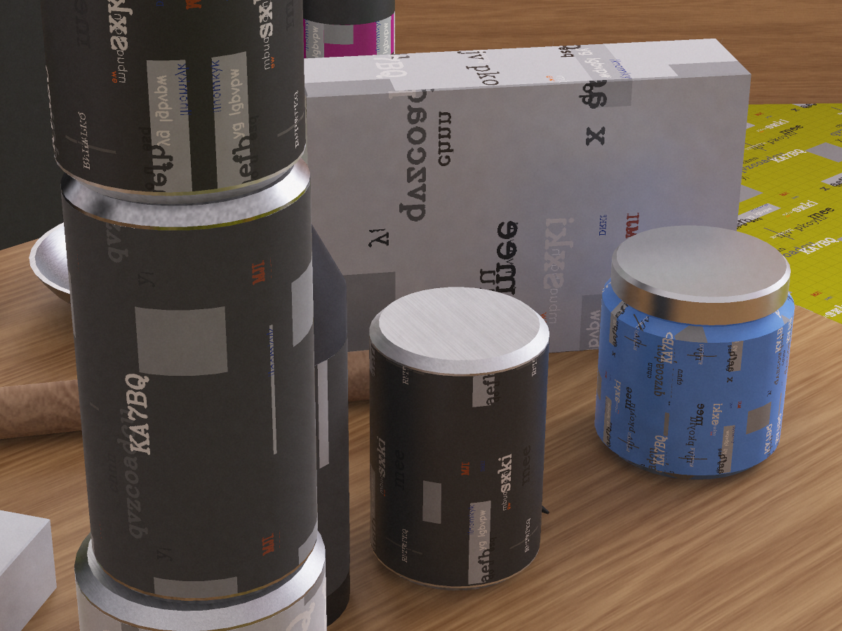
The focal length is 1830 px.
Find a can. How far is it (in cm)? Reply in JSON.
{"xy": [196, 386], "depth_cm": 48.0}
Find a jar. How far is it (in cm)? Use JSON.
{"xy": [694, 351], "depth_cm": 81.4}
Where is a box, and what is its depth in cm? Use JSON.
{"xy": [517, 168], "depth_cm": 90.9}
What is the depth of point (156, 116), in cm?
44.6
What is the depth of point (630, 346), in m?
0.83
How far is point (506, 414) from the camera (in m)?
0.73
